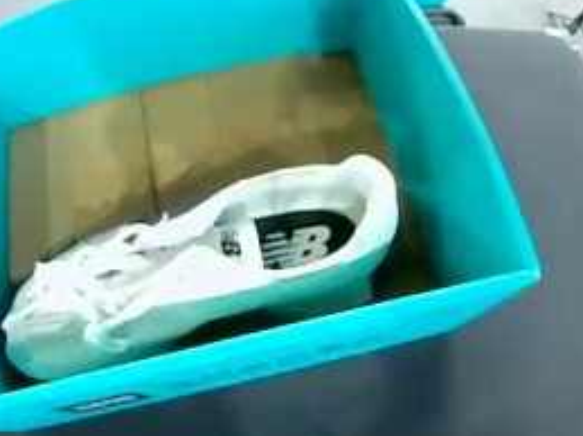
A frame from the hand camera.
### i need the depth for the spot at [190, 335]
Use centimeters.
Looks like 28.9 cm.

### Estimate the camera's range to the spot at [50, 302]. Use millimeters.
Roughly 276 mm from the viewpoint.

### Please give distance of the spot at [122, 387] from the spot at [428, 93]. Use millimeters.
~278 mm

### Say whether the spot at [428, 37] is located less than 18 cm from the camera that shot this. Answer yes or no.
No.

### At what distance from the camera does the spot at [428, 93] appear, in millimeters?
It's 326 mm away.

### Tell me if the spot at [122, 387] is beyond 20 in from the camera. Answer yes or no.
No.

